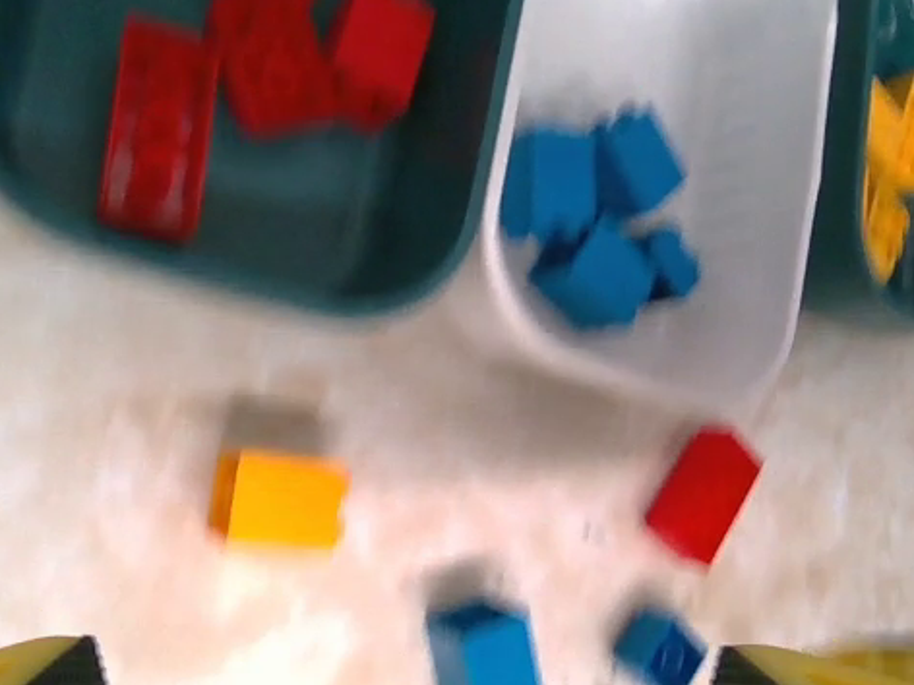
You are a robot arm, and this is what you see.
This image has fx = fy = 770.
Q: Turning the photo upside down by spinning it 180 degrees, on which side would the small blue brick at pixel (653, 647) appear, right or left?
Options: left | right
A: left
Q: If a level laser beam moves upward across the image from its bottom, which of the red lego at pixel (696, 506) or the small blue brick at pixel (653, 647) does it cross first?
Options: the red lego | the small blue brick
A: the small blue brick
